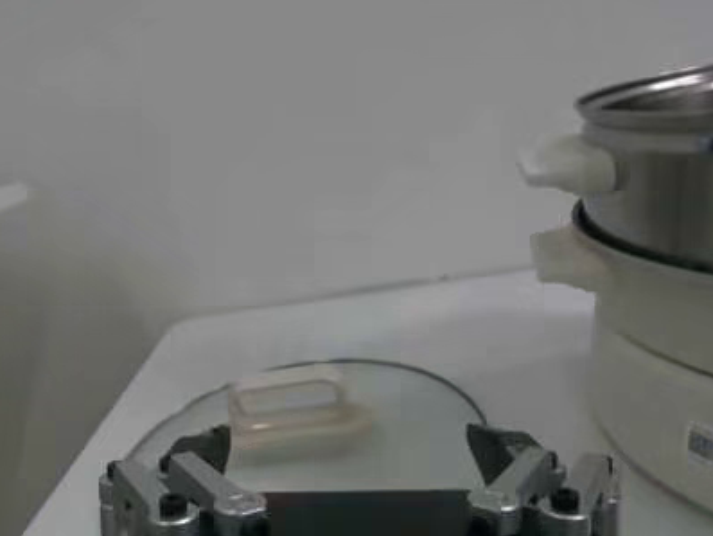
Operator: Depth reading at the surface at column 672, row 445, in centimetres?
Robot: 33.0 cm
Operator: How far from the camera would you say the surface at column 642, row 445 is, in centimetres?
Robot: 35.5 cm
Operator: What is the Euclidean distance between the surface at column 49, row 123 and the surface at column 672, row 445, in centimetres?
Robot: 69.7 cm
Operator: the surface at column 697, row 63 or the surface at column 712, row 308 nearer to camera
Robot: the surface at column 712, row 308
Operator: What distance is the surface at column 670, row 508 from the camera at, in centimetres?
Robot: 34.4 cm
